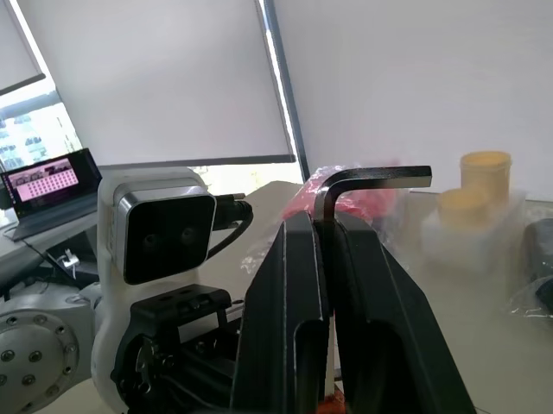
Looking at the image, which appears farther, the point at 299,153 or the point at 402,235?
the point at 299,153

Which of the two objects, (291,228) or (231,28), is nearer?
(291,228)

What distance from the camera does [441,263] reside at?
43.4 centimetres

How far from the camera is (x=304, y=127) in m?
0.963

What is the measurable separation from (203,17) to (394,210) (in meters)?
0.814

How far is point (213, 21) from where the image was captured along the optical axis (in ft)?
3.191

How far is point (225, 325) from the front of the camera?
160 mm

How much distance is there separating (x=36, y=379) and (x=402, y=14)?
76.7 centimetres

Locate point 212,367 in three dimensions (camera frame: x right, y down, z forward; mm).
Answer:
(-23, 61, 129)

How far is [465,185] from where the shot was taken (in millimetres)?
452

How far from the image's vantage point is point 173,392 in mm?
136

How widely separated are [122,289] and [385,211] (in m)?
0.430

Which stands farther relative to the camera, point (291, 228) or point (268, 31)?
point (268, 31)

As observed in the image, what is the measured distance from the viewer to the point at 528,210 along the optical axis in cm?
48.4

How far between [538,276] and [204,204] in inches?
13.54

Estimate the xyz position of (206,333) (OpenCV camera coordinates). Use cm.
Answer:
(-3.0, 5.7, 15.2)

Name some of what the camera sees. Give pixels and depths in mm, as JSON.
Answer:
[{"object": "loose hex key", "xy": [363, 178], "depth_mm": 90}]

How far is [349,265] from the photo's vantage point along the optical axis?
7.0 cm
